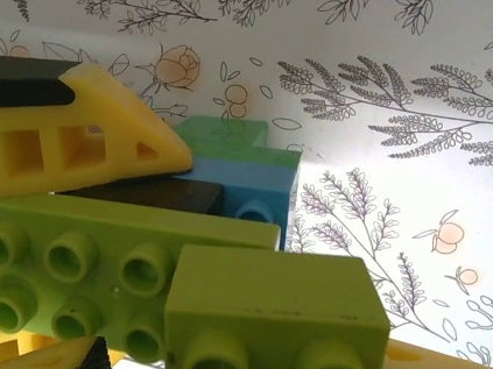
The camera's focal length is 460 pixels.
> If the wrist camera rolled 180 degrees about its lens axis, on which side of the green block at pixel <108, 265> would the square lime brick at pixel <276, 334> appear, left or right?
Left
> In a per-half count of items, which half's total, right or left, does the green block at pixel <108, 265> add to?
Left
